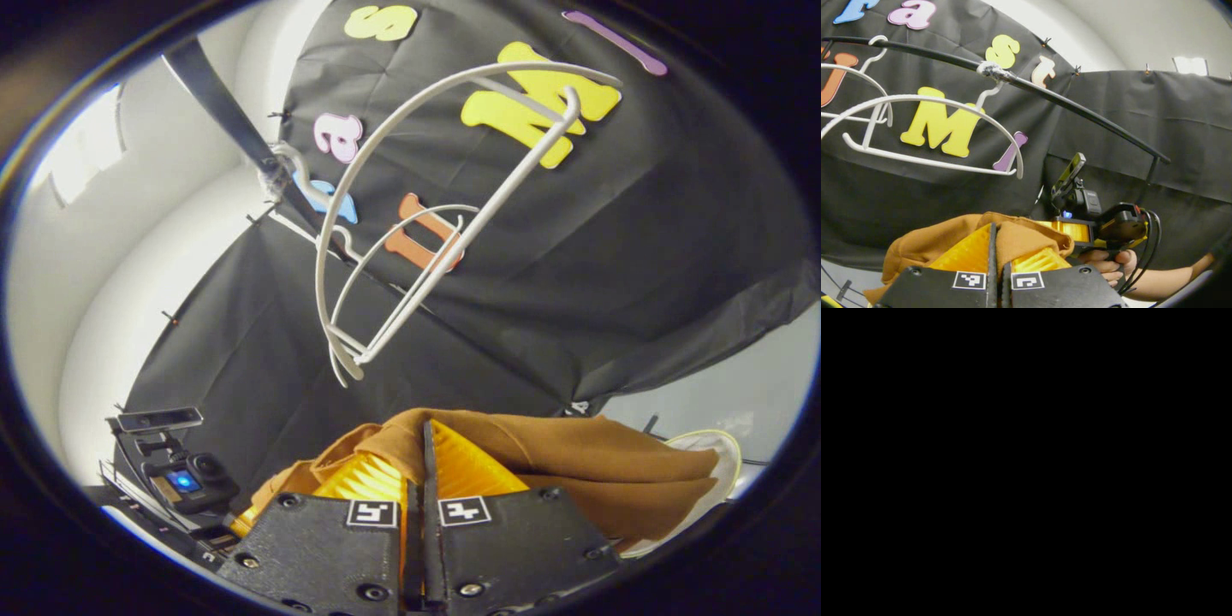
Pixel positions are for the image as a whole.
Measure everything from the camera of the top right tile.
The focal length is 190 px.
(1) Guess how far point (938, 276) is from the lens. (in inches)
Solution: approx. 2.4 in
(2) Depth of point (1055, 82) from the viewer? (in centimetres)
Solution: approx. 101.4 cm
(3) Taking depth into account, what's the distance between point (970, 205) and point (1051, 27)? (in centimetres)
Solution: approx. 139.2 cm
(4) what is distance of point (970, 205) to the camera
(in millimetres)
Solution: approx. 854 mm
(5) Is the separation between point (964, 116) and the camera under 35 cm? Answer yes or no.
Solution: no
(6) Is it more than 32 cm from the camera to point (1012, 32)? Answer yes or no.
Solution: yes
